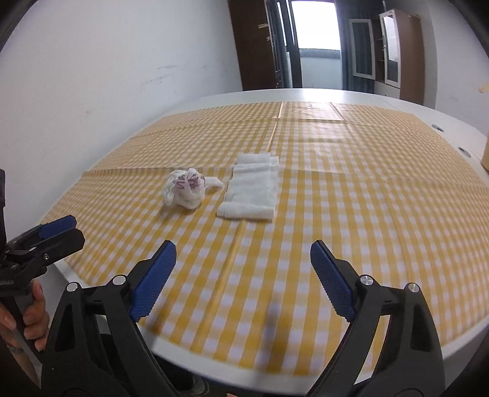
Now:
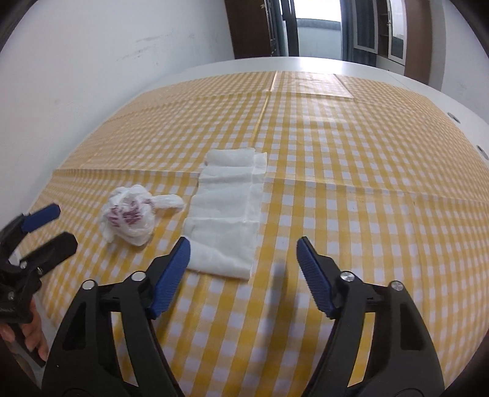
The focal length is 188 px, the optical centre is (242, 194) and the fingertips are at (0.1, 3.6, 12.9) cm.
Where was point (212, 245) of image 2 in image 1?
[248, 201]
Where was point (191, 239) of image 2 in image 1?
[232, 200]
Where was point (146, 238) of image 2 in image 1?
[197, 204]
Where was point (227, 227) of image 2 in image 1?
[257, 190]
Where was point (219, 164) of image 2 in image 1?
[246, 162]
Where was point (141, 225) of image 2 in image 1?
[197, 191]
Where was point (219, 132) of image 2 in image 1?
[242, 145]
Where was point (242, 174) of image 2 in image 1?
[263, 166]
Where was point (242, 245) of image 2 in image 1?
[268, 198]
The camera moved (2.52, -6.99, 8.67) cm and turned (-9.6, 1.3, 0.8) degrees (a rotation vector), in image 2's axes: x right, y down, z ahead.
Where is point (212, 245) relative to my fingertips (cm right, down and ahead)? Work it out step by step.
In image 1: (248, 201)
Lens distortion: small
Without the rotation = (248, 201) rotated by (9.6, -1.3, -0.8) degrees = (244, 169)
Disparity in y = 169 - 245 = -76 px
Pixels from centre = 169 - 194 = -25 px
Depth = (focal length × move down - pixels from centre × move ahead) / disparity = (188 × (-6.99) - (-25) × 8.67) / (-76) = (-1314.12 - (-216.75)) / (-76) = -1097.37 / (-76) = 14.4 cm
Right of the camera ≈ -2.4 cm
Down from the camera ≈ 4.0 cm
From the fingertips = (right, down, depth) - fingertips = (-2.4, 4.0, 14.4) - (0.1, 3.6, 12.9) = (-2.5, 0.4, 1.5) cm
Between the fingers? maybe
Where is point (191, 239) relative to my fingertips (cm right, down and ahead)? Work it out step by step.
In image 1: (232, 200)
Lens distortion: small
Without the rotation = (232, 200) rotated by (9.6, -1.3, -0.8) degrees = (227, 168)
Disparity in y = 168 - 239 = -71 px
Pixels from centre = 168 - 194 = -26 px
Depth = (focal length × move down - pixels from centre × move ahead) / disparity = (188 × (-6.99) - (-26) × 8.67) / (-71) = (-1314.12 - (-225.42)) / (-71) = -1088.7 / (-71) = 15.3 cm
Right of the camera ≈ -4.3 cm
Down from the camera ≈ 3.8 cm
From the fingertips = (right, down, depth) - fingertips = (-4.3, 3.8, 15.3) - (0.1, 3.6, 12.9) = (-4.4, 0.2, 2.4) cm
Between the fingers? no
